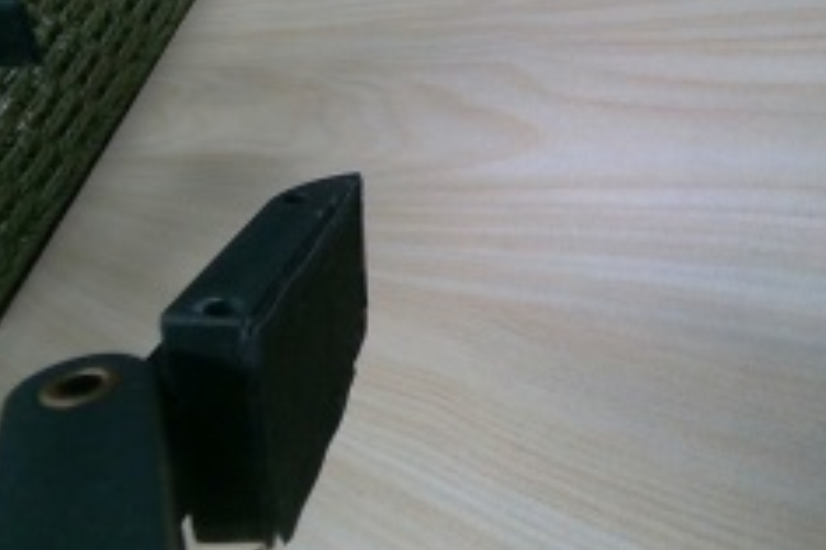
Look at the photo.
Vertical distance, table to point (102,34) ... 32 mm
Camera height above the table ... 157 mm
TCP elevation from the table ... 71 mm
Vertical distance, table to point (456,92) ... 0 mm
